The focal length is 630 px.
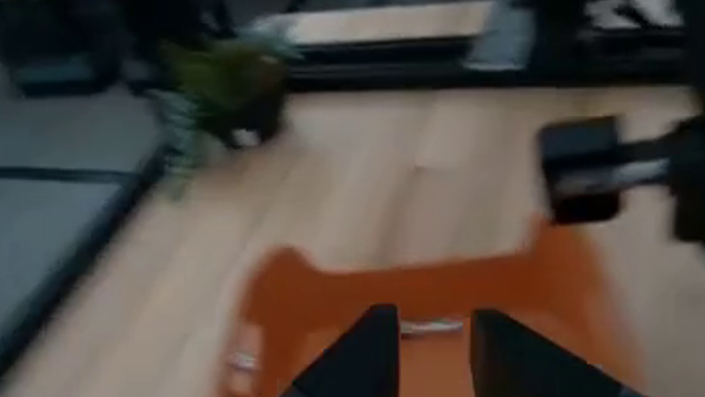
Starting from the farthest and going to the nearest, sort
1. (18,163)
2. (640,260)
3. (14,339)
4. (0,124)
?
(0,124) → (18,163) → (14,339) → (640,260)

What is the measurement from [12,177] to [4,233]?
13.98 inches

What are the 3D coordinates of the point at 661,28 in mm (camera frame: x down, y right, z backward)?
(-157, 285, -571)

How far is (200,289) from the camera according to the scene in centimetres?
49.8

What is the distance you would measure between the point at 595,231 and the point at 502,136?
0.453 feet

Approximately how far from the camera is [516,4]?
0.667 meters

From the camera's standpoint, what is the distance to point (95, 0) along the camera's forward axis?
8.167 feet

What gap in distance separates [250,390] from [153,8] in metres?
2.304

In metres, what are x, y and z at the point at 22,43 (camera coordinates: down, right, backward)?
(-0.670, -1.430, -2.781)

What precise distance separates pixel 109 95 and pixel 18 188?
0.598 metres

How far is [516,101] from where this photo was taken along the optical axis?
580mm

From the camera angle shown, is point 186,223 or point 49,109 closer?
point 186,223

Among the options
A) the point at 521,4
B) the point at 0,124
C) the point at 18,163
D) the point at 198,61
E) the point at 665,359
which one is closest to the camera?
the point at 665,359

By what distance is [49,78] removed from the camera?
2.846 metres

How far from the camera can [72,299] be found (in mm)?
525

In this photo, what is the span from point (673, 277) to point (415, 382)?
0.181 metres

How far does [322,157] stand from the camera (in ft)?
1.929

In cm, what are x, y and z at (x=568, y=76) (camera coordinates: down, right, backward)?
(-11.3, 20.0, -57.8)

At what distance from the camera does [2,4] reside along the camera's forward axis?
2.658 meters

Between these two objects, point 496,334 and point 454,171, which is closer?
point 496,334

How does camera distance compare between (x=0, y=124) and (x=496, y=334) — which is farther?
(x=0, y=124)

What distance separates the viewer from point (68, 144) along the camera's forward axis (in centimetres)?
252.1

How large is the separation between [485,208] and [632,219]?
10.7 centimetres
